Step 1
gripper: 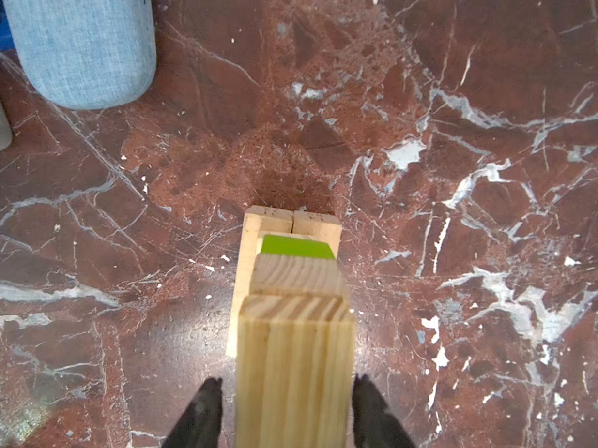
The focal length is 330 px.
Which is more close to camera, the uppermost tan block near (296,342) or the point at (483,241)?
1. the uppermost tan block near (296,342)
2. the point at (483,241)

1

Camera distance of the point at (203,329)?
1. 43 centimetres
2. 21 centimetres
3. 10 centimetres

2

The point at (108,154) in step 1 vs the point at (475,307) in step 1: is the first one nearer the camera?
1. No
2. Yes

2

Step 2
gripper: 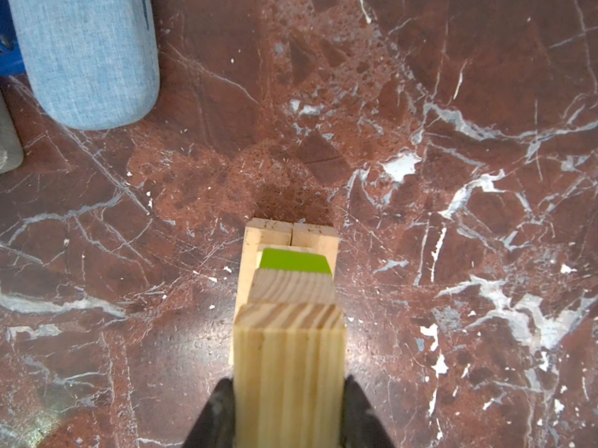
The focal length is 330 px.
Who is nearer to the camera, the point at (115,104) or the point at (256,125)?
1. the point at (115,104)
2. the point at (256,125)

1

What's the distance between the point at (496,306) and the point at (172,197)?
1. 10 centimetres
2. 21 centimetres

2

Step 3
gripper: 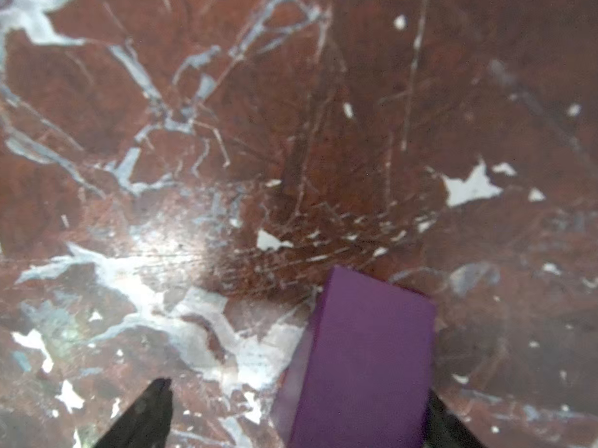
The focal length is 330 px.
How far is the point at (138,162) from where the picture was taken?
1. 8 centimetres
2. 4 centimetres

1

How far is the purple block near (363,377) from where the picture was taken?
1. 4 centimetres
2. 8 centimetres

2

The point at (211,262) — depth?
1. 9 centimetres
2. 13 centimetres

1

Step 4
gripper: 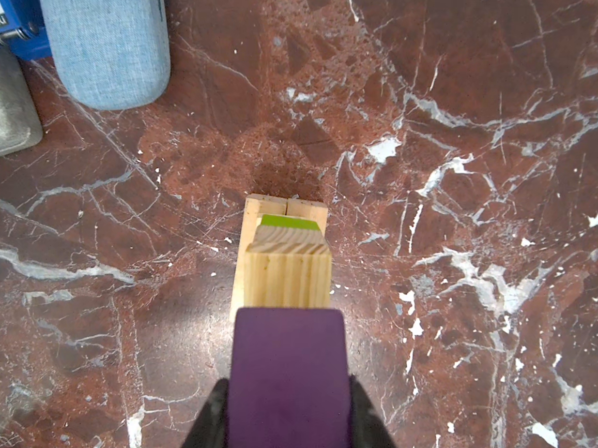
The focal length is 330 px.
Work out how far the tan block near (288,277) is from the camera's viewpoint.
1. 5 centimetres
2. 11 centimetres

2

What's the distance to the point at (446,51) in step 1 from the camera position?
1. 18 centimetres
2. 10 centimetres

1

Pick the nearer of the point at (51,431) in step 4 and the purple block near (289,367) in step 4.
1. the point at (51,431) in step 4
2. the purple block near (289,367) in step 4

2

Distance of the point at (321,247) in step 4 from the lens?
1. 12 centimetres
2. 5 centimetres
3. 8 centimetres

1

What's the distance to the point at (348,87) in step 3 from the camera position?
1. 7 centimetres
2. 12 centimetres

1

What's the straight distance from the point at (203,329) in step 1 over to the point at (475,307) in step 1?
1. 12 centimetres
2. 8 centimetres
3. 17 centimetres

3

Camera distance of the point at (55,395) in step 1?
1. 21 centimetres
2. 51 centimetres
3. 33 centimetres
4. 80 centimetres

1

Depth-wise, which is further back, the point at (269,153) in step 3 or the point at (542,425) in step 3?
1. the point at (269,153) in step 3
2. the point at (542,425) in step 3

2

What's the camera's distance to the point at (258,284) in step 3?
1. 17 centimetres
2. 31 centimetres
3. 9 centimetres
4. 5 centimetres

3

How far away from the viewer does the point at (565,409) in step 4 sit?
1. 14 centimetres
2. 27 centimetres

2

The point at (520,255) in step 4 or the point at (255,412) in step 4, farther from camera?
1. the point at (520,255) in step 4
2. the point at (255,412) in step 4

1

